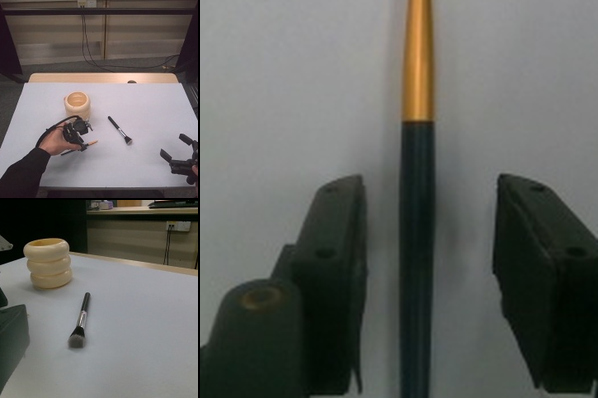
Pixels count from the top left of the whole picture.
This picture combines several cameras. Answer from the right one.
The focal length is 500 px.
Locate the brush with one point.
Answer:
[418,195]

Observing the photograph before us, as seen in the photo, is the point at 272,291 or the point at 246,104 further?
the point at 246,104

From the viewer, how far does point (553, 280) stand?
7.2cm

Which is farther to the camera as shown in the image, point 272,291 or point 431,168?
point 431,168

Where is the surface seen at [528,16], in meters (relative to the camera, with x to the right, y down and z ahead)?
(0.031, -0.044, 0.118)

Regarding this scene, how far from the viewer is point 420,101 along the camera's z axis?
11.0 cm

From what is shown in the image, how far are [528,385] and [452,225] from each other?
4.3 centimetres

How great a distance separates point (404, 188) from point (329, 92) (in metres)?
0.03

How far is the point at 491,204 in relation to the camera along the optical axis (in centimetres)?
11.9

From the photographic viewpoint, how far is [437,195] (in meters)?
0.12

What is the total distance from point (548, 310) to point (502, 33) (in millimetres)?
71

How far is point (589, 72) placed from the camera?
4.74 inches

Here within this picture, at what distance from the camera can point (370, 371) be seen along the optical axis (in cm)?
11.2

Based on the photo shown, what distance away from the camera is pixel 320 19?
4.45 inches

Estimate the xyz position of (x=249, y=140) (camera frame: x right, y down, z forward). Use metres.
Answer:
(-0.034, -0.013, 0.112)

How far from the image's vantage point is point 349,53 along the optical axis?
0.11 m

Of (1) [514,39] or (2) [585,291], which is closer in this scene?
(2) [585,291]

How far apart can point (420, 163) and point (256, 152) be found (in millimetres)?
39
